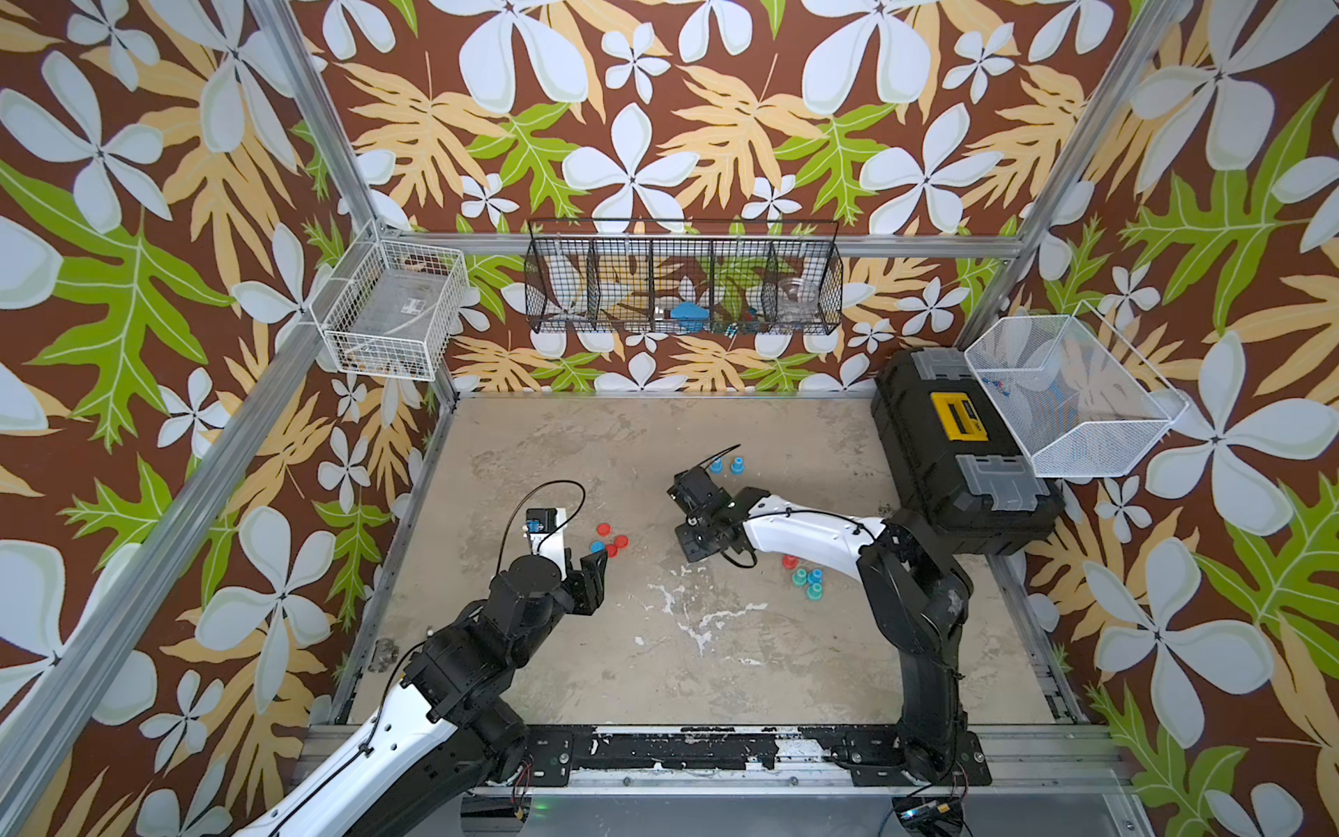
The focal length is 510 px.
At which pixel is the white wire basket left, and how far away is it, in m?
(390, 309), 0.870 m
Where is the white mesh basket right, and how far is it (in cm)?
(1079, 406), 83.1 cm
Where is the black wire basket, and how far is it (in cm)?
(654, 276), 99.0 cm
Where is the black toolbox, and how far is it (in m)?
(961, 478), 0.862 m
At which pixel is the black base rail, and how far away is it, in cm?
(858, 757), 75.5 cm
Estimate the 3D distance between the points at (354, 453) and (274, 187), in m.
0.42
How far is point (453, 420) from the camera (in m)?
1.22
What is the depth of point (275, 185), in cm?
71.7
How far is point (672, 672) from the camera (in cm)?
83.9
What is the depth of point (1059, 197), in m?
0.87
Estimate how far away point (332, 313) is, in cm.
78.0
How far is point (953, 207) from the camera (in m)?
0.92
